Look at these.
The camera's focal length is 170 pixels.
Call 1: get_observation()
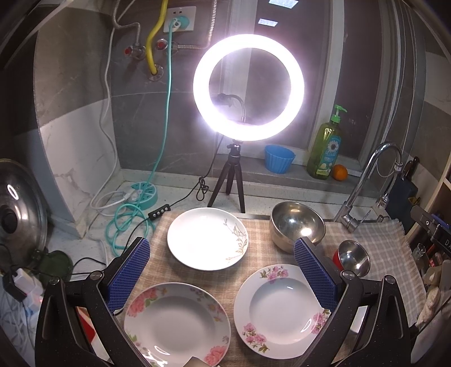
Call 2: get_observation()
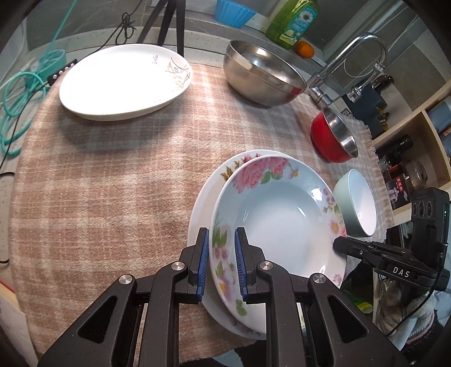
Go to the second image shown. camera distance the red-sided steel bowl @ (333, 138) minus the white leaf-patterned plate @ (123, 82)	0.052m
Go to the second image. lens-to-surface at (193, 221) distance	0.128m
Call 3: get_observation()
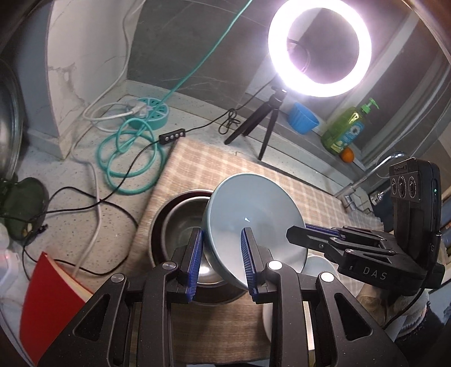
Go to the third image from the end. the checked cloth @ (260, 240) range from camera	0.411m
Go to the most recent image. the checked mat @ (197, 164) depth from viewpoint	0.340m
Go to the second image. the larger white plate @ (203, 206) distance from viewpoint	0.136m
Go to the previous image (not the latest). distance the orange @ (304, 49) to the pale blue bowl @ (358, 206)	0.519m
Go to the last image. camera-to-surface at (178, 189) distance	0.291m
